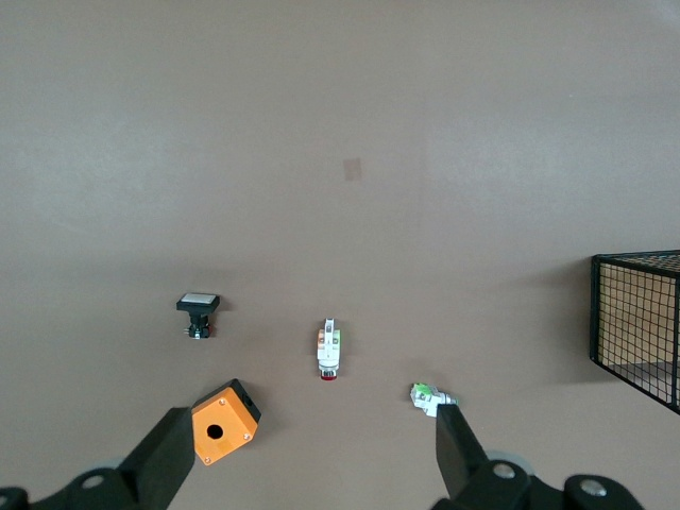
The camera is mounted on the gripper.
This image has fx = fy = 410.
(1) Estimate the real-world distance between the surface at (39, 359) and the surface at (643, 355). (Unit: millimeters)
Solution: 823 mm
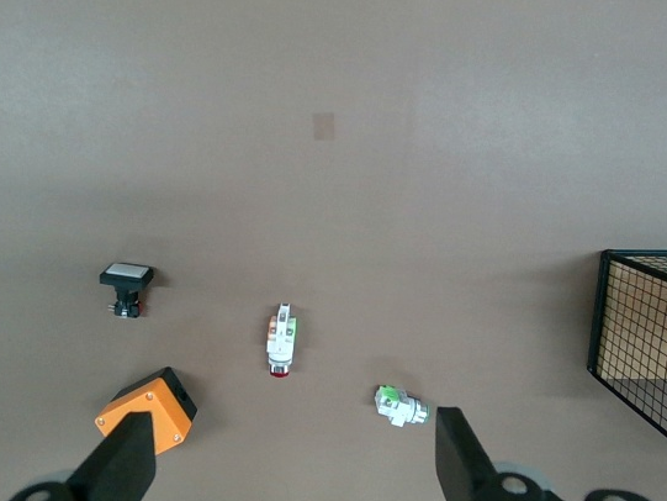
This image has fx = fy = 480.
(2) Estimate the real-world distance between the surface at (363, 212) and the surface at (445, 152). (Unit: millimeters)
Solution: 114 mm
